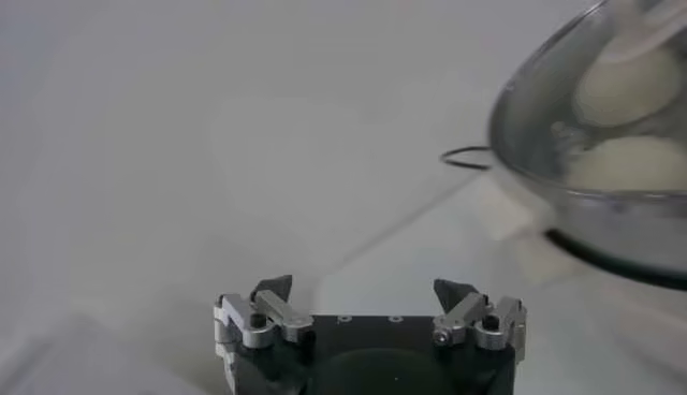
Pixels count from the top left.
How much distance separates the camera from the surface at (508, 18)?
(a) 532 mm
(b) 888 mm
a
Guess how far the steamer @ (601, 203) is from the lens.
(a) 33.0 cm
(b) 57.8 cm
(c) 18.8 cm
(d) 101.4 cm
c
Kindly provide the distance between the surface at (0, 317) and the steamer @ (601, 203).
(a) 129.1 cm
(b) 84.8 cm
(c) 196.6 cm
b
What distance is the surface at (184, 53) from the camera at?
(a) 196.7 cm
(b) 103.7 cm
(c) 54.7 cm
c
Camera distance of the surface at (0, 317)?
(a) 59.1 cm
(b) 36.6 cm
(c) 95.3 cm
a
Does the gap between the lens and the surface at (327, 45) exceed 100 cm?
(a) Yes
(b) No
b
